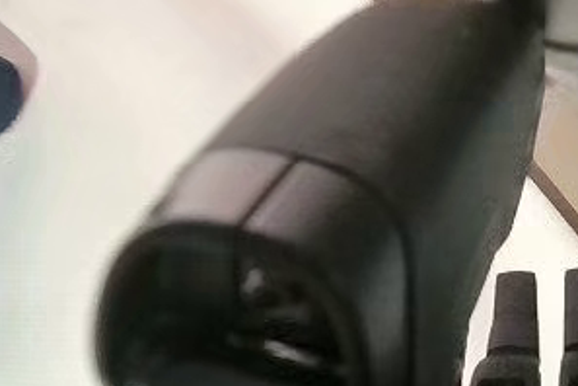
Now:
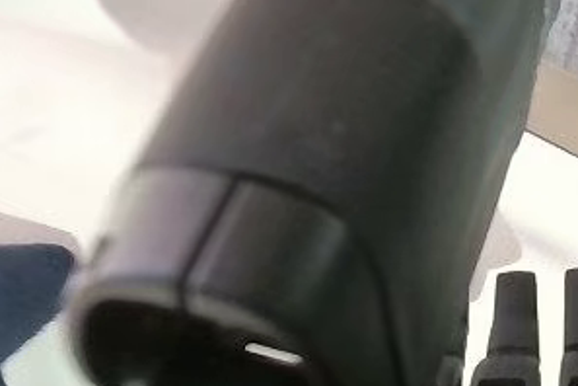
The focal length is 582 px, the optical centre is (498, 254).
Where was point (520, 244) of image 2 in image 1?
hidden
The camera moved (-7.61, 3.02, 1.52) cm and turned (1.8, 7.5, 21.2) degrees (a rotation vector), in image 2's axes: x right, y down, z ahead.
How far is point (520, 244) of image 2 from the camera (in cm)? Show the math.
Match in image 1: hidden, so can't triangulate
Estimated depth ≈ 29.1 cm
